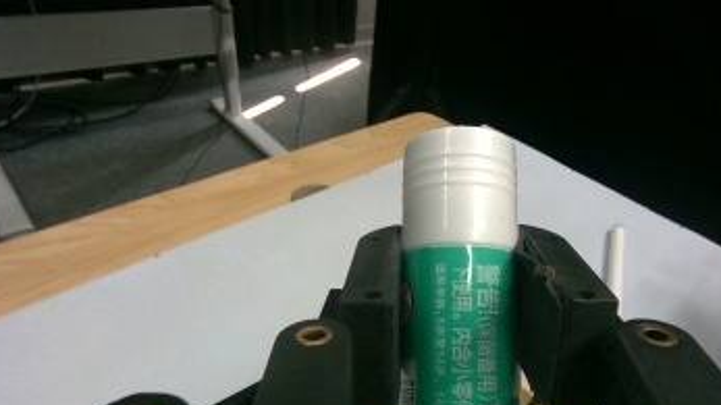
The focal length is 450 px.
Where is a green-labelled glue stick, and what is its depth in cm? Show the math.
Location: (460, 389)
Opposite edges: (408, 312), (514, 312)
Size in the image = 514 - 408 = 106 px
Physical size ≈ 2.1 cm
Distance from the camera = focal length * physical size / size in the image = 450 * 2.1 / 106 = 8.9 cm
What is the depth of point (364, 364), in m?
0.076
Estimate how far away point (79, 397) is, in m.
0.232
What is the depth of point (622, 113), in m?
0.841
